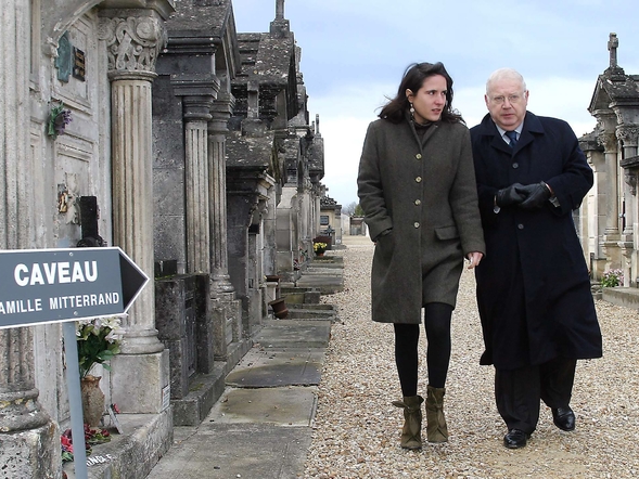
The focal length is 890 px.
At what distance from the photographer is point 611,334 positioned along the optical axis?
36.6ft

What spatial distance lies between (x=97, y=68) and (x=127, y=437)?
6.97 feet

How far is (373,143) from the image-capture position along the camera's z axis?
5099 millimetres

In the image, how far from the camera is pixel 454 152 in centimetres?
503

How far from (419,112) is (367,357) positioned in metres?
4.66

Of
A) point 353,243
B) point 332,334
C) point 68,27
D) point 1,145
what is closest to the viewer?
point 1,145

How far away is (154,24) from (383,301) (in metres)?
2.11

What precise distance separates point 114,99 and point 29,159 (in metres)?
1.50

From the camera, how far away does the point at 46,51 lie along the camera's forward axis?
4.39 metres

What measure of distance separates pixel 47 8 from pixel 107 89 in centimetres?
103

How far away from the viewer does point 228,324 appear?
875cm

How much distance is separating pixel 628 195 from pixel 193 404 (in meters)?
12.4

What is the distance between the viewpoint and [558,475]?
14.9ft

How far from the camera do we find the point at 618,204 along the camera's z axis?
58.7ft

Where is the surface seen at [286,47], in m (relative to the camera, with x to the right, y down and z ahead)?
(-0.47, -2.80, 12.98)

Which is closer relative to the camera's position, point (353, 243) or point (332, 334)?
point (332, 334)

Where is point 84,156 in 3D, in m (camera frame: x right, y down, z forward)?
(-1.32, -0.46, 4.99)

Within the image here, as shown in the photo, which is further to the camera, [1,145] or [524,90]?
[524,90]

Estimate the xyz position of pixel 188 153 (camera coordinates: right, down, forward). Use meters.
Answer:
(-1.13, -0.74, 7.70)

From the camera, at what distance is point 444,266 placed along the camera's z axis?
16.1ft

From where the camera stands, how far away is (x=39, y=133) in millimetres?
4312

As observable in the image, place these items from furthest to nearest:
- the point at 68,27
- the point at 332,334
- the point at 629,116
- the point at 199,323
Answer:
the point at 629,116 > the point at 332,334 > the point at 199,323 > the point at 68,27

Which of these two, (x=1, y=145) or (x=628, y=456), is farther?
(x=628, y=456)
